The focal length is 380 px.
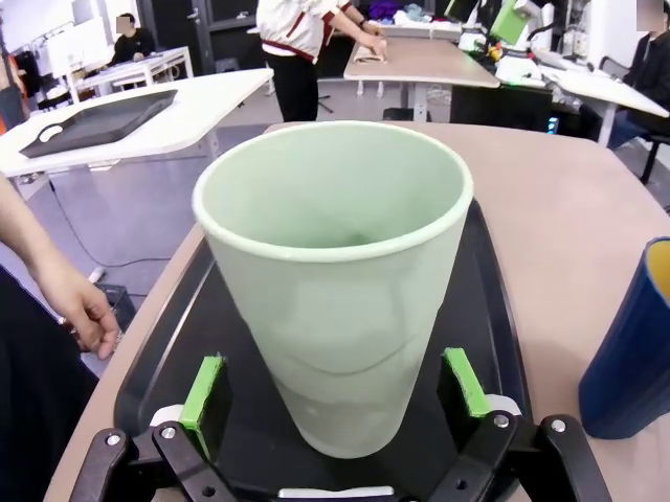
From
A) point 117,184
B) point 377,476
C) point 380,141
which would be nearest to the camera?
point 380,141

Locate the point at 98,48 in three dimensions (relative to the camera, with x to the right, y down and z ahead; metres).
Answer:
(-2.509, -2.244, 3.046)

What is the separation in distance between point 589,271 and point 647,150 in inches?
154.51

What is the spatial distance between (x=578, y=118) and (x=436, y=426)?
2.55m

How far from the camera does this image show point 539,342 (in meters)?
0.25

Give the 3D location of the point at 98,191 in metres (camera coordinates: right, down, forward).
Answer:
(-1.793, -0.509, 2.479)

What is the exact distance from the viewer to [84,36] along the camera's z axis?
2843 millimetres

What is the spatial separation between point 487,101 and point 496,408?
1.65 meters

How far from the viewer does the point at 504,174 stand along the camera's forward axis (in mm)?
446

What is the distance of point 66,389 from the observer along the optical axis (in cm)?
27.3

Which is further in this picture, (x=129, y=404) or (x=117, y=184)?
(x=117, y=184)

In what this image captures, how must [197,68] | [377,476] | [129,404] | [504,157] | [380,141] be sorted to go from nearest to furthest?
[380,141] → [377,476] → [129,404] → [504,157] → [197,68]

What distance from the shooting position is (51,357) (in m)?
0.27

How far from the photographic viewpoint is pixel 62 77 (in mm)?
3054

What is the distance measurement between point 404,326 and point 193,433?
0.07 meters

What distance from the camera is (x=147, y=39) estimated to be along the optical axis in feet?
11.30

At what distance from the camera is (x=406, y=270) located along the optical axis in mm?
97

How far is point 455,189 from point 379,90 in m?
3.92

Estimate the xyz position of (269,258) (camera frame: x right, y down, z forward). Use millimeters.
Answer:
(-16, 0, 92)

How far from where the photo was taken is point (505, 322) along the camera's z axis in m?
0.25

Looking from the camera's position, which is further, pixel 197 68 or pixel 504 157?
pixel 197 68

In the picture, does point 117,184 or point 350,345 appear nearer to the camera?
point 350,345

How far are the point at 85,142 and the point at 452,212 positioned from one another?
858 millimetres
